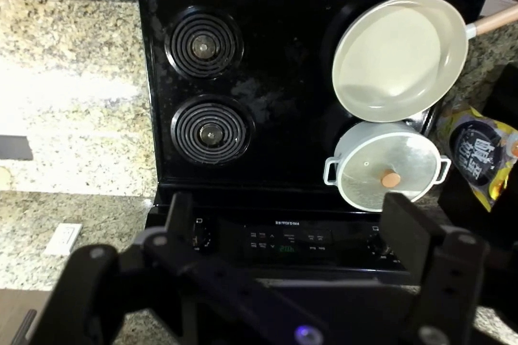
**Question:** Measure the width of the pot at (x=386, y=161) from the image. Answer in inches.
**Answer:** about 10.1in

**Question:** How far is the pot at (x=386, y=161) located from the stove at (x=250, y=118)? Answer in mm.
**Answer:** about 357mm

